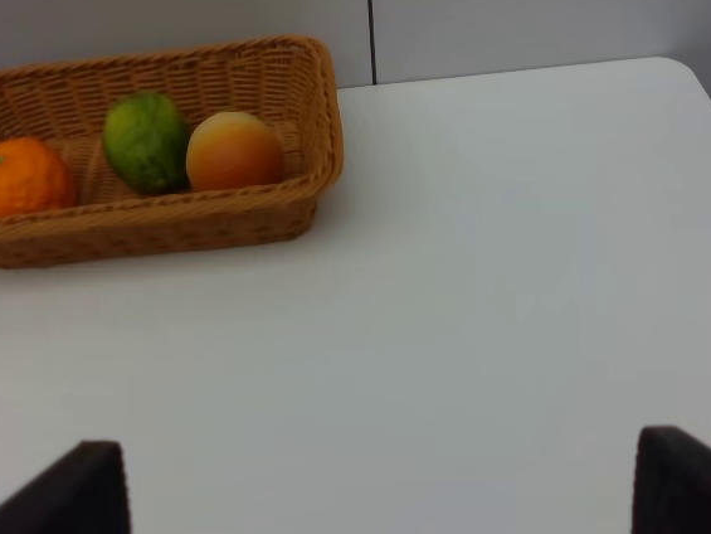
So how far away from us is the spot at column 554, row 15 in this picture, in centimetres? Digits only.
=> 65.3
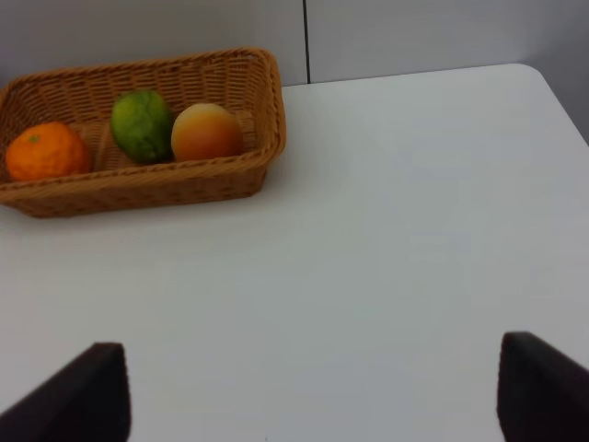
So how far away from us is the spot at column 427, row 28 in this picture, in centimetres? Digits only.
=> 64.5
